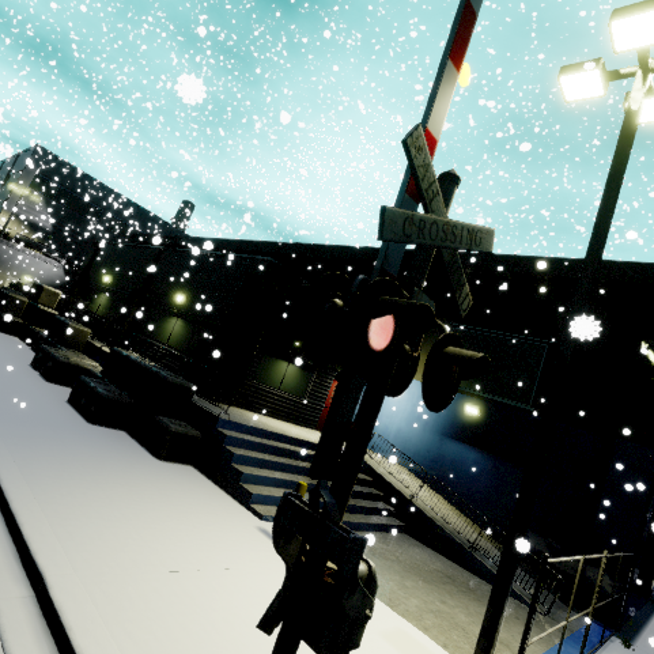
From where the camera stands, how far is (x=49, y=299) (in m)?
20.8

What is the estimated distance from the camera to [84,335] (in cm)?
1729

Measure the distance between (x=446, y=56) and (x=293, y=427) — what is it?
13.7m

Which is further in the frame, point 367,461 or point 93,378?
point 367,461

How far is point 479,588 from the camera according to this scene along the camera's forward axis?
1155 centimetres

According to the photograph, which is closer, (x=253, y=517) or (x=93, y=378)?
(x=253, y=517)

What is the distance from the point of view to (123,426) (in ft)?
37.8

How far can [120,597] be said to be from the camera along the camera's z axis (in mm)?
4801

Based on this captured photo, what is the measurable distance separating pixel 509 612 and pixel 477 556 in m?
2.18

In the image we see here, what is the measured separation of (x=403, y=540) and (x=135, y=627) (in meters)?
9.97

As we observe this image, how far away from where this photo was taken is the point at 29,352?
17.3 metres

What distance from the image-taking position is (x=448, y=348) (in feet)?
13.4

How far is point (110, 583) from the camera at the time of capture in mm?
4943

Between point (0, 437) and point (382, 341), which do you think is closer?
point (382, 341)

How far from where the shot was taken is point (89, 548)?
17.8ft

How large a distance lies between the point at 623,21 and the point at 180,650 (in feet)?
33.1

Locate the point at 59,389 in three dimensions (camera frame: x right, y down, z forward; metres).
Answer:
(-8.46, 1.96, 13.16)

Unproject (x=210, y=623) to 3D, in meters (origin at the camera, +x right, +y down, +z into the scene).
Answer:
(-1.36, 3.37, 5.07)

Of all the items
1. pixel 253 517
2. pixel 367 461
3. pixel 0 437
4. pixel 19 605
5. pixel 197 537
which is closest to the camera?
pixel 19 605

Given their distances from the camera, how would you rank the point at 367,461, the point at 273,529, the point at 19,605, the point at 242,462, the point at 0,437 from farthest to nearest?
the point at 367,461 > the point at 242,462 > the point at 0,437 > the point at 19,605 > the point at 273,529

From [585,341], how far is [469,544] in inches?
318

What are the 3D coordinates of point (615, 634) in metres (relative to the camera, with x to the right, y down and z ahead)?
(7.61, 8.16, 12.82)

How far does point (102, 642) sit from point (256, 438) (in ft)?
25.8
